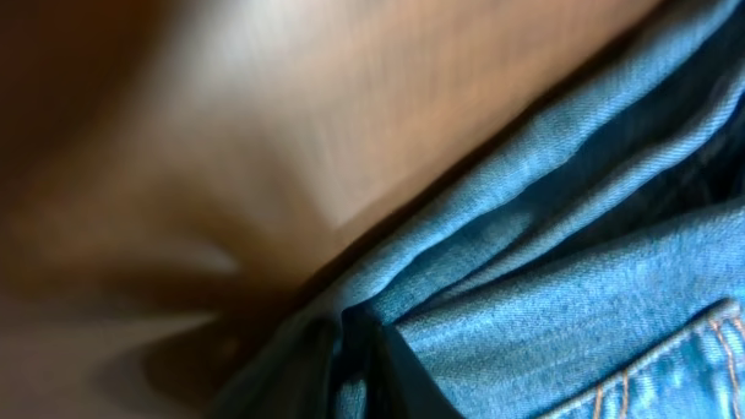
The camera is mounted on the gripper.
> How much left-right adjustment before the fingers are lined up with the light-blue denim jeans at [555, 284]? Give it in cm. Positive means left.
-5.6
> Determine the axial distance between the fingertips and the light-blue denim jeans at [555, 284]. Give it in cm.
1.7
